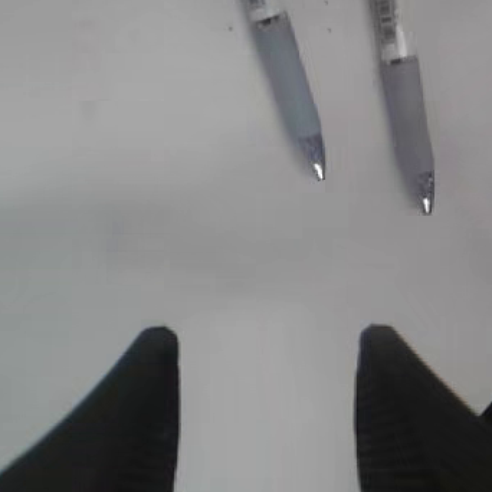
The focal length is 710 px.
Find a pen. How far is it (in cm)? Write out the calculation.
Location: (287, 56)
Endpoints: (251, 28), (288, 18)
Size in the image = sqrt((288 - 251)^2 + (28 - 18)^2) = 38 px
Physical size: about 1.2 cm
Depth = focal length * physical size / size in the image = 710 * 1.2 / 38 = 22.4 cm
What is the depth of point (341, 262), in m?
0.247
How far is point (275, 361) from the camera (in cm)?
24.7
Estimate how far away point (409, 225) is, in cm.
25.1
